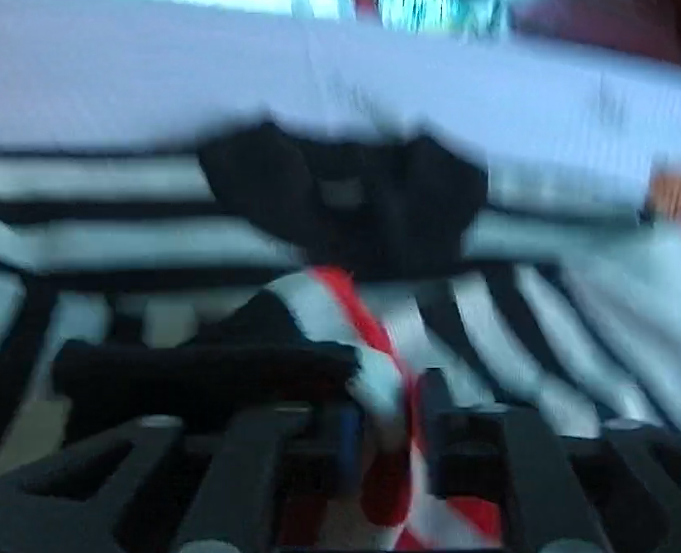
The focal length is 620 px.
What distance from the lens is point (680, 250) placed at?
12.57 inches

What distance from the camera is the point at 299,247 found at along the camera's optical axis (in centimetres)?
25.2

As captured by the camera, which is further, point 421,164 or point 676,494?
point 421,164

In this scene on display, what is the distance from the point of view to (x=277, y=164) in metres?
0.281

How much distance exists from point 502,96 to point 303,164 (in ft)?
0.658

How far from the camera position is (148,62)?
1.077 ft

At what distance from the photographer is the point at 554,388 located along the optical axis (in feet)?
0.746

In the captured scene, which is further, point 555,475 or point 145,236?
point 145,236

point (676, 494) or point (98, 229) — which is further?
point (98, 229)

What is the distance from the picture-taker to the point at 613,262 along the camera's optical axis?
0.300 meters

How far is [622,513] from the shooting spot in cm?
7.7

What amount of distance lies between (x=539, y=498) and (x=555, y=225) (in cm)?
26.6

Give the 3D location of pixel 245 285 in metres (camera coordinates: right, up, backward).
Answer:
(-0.036, -0.004, -0.229)

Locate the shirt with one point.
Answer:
[382, 335]

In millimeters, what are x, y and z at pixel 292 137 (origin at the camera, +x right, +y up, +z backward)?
(-24, 68, -299)

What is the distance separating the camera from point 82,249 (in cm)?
21.8

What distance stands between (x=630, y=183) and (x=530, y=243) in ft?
0.453

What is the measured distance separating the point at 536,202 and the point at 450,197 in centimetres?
5.8
